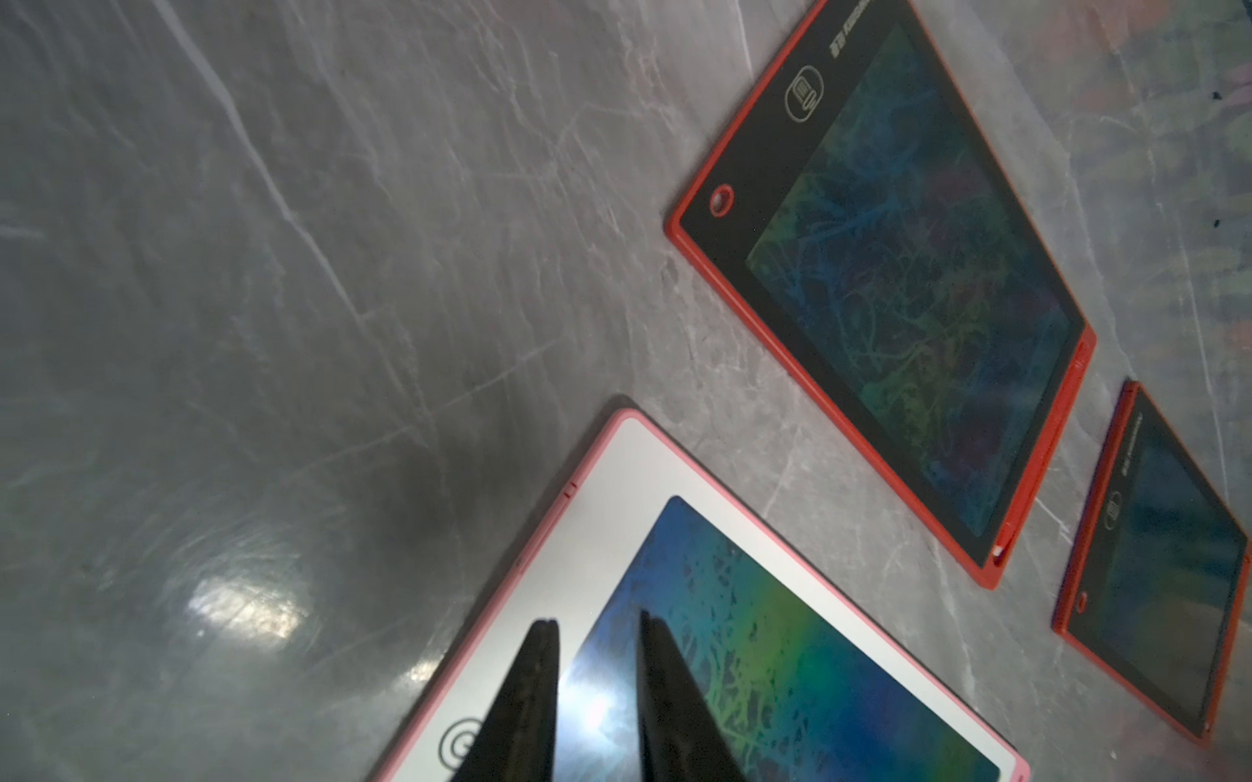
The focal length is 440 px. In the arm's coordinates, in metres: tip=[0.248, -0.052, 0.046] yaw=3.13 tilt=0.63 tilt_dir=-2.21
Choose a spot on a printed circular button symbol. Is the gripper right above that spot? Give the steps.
Printed circular button symbol: at (458, 728)
Where the gripper would land: (567, 579)
Gap right in the image: about -0.030 m
Gap up in the image: about -0.033 m
Image right, in the arm's axes = (cos(yaw), sin(yaw)) = (cos(3.13), sin(3.13)) = (-1.000, 0.012)
Image up, in the arm's axes = (-sin(yaw), cos(yaw)) = (-0.012, -1.000)
Move = gap right * image right + gap up * image up = -0.030 * (-1.000, 0.012) + (-0.033) * (-0.012, -1.000) = (0.030, 0.033) m
Target = tip + move = (0.248, -0.052) + (0.030, 0.033) = (0.278, -0.019) m
Length of the move = sqrt(0.030^2 + 0.033^2) = 0.045 m
Lined up (within 0.02 m)? 0.045 >= 0.02, so no
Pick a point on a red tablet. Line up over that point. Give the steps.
Red tablet: at (849, 221)
Where the gripper would land: (567, 579)
Gap right in the image: about 0.110 m
Gap up in the image: about 0.112 m
Image right, in the arm's axes = (cos(yaw), sin(yaw)) = (cos(3.13), sin(3.13)) = (-1.000, 0.012)
Image up, in the arm's axes = (-sin(yaw), cos(yaw)) = (-0.012, -1.000)
Move = gap right * image right + gap up * image up = 0.110 * (-1.000, 0.012) + 0.112 * (-0.012, -1.000) = (-0.111, -0.111) m
Target = tip + move = (0.248, -0.052) + (-0.111, -0.111) = (0.137, -0.163) m
Length of the move = sqrt((-0.111)^2 + (-0.111)^2) = 0.157 m
Already lined up (within 0.02 m)? 0.157 >= 0.02, so no
